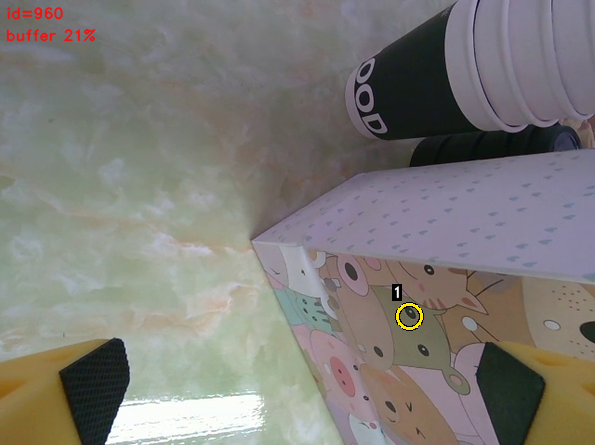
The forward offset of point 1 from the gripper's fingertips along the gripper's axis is 5 centimetres.
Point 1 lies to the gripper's right.
